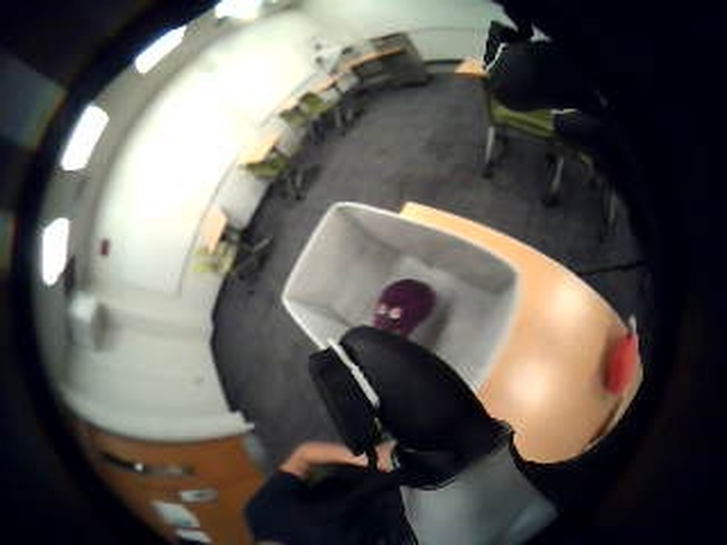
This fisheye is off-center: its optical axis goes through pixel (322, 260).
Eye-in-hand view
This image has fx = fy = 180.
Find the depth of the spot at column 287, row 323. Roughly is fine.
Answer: about 1.5 m
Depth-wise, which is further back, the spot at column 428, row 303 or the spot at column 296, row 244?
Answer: the spot at column 296, row 244
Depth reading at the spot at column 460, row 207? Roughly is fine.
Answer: about 0.9 m
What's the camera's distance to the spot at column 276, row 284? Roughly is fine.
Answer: about 1.7 m
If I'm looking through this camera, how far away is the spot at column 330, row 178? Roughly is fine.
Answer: about 1.7 m
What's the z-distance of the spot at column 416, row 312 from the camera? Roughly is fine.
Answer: about 0.3 m
